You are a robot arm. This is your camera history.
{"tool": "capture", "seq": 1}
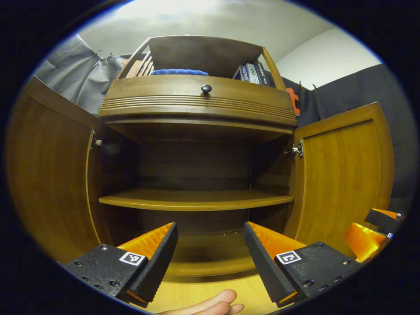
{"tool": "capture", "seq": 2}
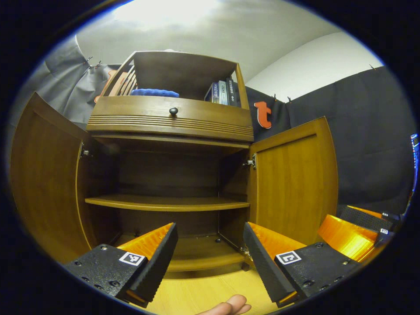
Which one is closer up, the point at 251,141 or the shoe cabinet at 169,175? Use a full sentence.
Measured from the camera, the closer of the point at 251,141 and the shoe cabinet at 169,175 is the point at 251,141.

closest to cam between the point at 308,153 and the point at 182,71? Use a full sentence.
Measured from the camera, the closer of the point at 308,153 and the point at 182,71 is the point at 308,153.

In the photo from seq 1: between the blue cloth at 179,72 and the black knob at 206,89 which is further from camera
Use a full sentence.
Given the blue cloth at 179,72 and the black knob at 206,89, the farther one from the lens is the blue cloth.

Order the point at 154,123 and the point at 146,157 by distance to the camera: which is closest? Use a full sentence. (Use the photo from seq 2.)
Of the two, the point at 154,123 and the point at 146,157, the one nearest the camera is the point at 154,123.

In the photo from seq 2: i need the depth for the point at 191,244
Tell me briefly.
The scene depth at the point at 191,244 is 52.0 cm.

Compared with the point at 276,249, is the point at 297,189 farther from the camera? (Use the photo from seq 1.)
Yes

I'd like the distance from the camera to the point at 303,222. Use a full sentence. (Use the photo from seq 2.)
From the lens, the point at 303,222 is about 21.0 cm away.

